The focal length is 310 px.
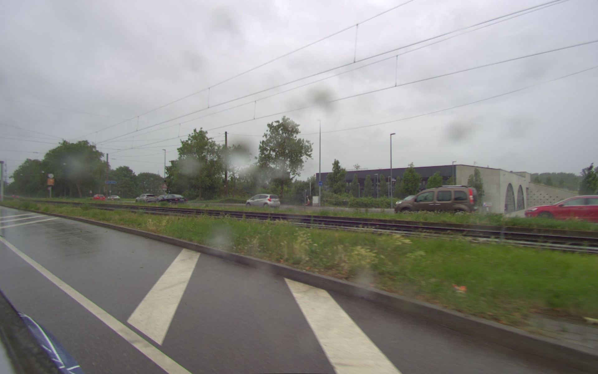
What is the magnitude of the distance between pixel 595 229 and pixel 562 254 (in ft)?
23.8

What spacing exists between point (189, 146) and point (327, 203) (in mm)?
29780

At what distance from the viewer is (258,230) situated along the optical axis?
810 centimetres

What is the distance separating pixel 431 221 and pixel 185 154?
161 feet

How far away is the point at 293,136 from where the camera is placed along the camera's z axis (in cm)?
4005

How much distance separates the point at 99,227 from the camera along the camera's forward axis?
13113mm

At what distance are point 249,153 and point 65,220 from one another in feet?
111

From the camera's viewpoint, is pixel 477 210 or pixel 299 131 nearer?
pixel 477 210

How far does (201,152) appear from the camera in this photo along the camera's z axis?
5497cm

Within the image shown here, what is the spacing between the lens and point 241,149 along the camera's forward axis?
47023mm

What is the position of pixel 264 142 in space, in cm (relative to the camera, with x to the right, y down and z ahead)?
(-404, -579, 4245)

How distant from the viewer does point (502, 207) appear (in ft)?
47.7

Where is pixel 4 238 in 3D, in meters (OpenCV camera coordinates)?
(-9.61, 1.70, 10.32)

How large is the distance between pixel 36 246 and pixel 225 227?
5.20 meters

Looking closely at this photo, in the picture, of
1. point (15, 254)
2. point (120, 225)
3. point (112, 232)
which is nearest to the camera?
point (15, 254)

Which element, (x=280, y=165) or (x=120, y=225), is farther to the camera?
(x=280, y=165)

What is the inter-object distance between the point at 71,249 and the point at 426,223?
1227 cm

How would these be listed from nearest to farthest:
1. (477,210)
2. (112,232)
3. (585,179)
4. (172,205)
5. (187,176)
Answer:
1. (112,232)
2. (477,210)
3. (172,205)
4. (585,179)
5. (187,176)

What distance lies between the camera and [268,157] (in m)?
41.1

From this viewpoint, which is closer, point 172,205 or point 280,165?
point 172,205

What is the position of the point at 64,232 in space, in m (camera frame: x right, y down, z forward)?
(-8.66, 1.68, 11.69)

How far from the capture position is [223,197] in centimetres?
5239

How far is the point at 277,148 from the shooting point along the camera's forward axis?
138 feet
